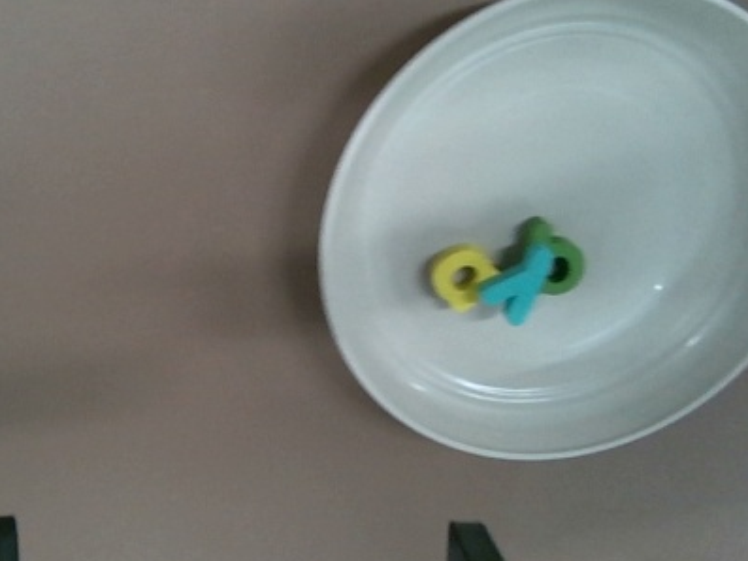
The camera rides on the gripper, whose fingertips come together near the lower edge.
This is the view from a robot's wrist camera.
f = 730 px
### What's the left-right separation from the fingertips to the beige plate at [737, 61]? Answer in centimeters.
17.7 centimeters to the right

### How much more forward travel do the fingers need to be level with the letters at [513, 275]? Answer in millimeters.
roughly 132 millimeters

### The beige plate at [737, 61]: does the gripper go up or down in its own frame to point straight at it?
up

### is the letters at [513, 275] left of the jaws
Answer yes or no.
no

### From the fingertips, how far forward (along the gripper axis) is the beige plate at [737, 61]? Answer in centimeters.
roughly 11.4 centimeters

